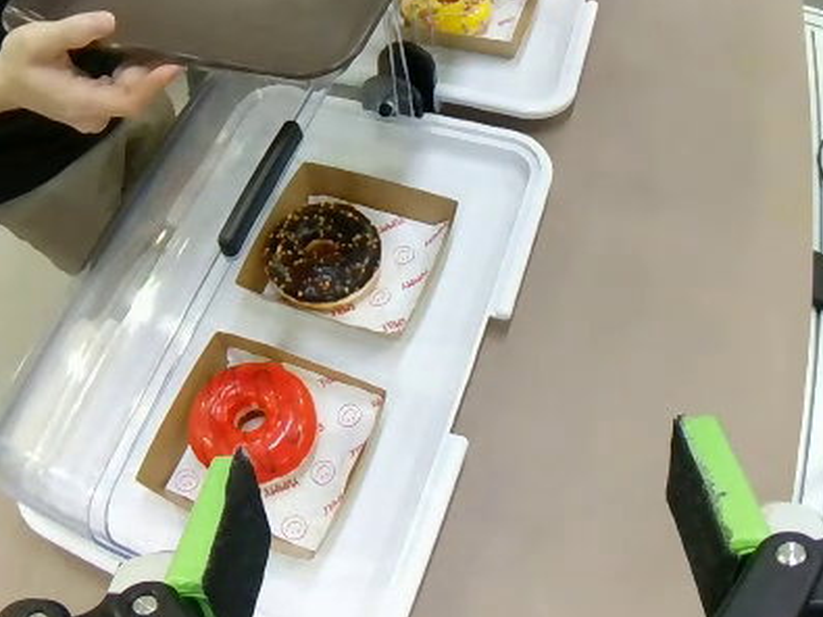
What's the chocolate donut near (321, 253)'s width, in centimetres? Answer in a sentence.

A grasp on the chocolate donut near (321, 253) requires a jaw opening of about 9.2 cm.

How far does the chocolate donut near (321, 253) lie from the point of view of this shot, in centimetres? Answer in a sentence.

Relative to the camera, the chocolate donut near (321, 253) sits at a depth of 59.3 cm.

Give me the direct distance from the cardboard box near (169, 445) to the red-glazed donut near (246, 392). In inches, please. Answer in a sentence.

From the cardboard box near (169, 445) to the red-glazed donut near (246, 392) it is 2.7 in.

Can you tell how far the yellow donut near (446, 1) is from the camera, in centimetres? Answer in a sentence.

Along the camera's viewing axis, the yellow donut near (446, 1) is 76.4 cm out.

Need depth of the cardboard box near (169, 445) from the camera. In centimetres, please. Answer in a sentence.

Looking through the camera, the cardboard box near (169, 445) is about 51.3 cm away.

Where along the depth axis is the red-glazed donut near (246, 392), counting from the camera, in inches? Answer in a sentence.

Looking through the camera, the red-glazed donut near (246, 392) is about 20.5 in away.

